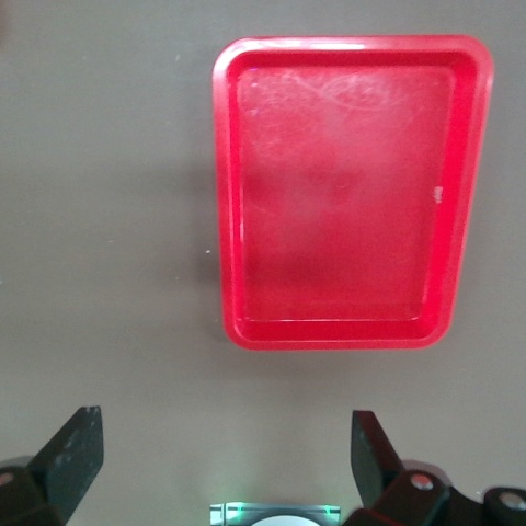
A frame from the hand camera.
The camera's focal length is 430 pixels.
Distance from the claw tips to the tray at (347, 136) is estimated at 35.3 centimeters.
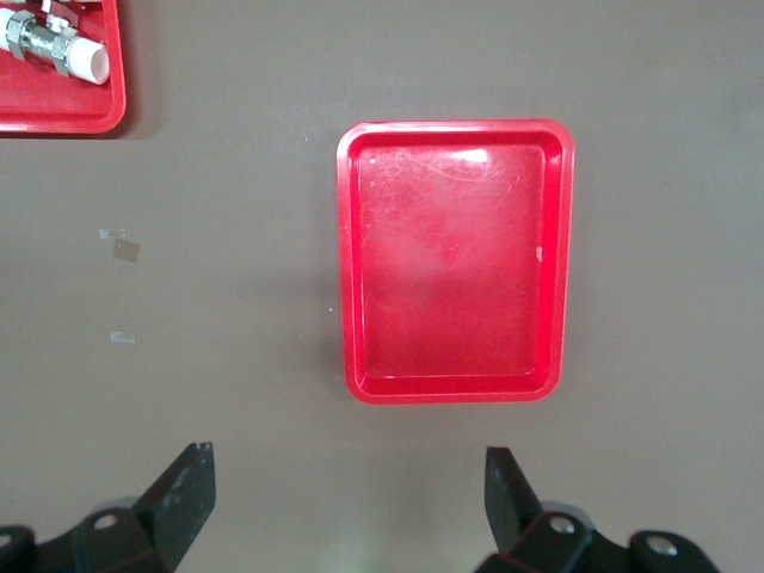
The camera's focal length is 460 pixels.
Distance from the claw tips to the tray at (455, 208) is estimated at 42.4 centimeters.
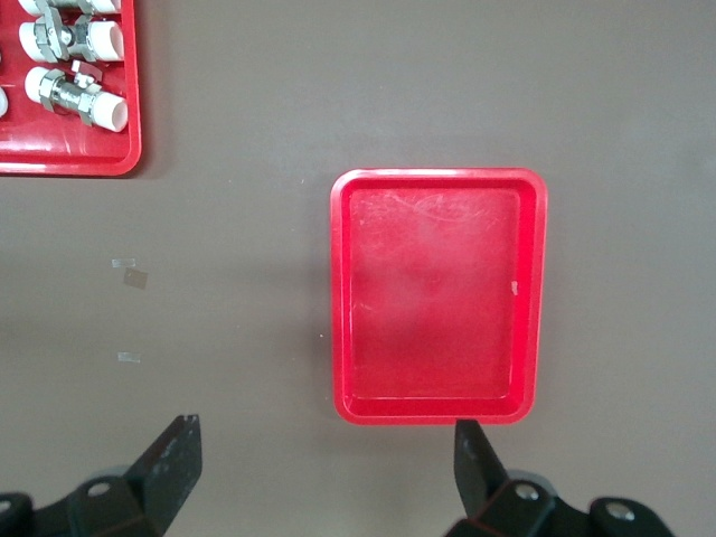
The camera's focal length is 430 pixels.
Distance from the claw tips to the tray at (439, 248) is estimated at 42.1 centimeters.
